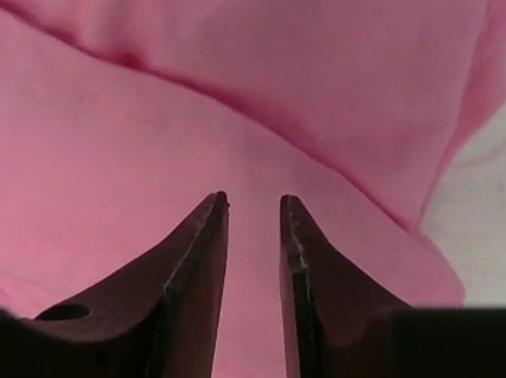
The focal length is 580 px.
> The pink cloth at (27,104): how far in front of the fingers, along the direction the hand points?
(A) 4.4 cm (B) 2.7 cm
A
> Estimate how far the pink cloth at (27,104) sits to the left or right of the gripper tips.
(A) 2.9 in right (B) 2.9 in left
B
